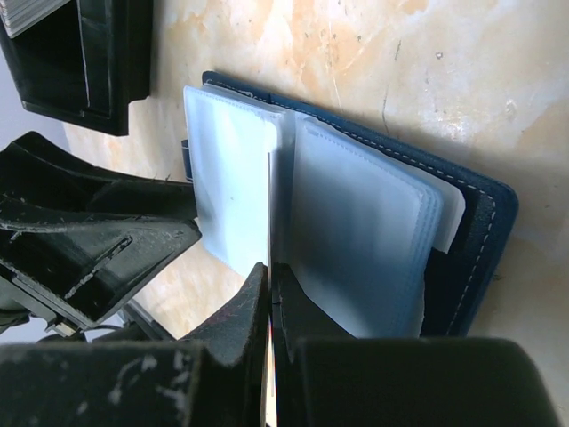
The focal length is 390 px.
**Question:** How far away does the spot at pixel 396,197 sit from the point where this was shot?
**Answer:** 10.4cm.

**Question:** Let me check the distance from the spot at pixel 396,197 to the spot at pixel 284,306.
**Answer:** 4.2cm.

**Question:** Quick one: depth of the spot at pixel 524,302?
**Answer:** 9.5cm.

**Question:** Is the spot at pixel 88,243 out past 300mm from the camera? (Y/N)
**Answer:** N.

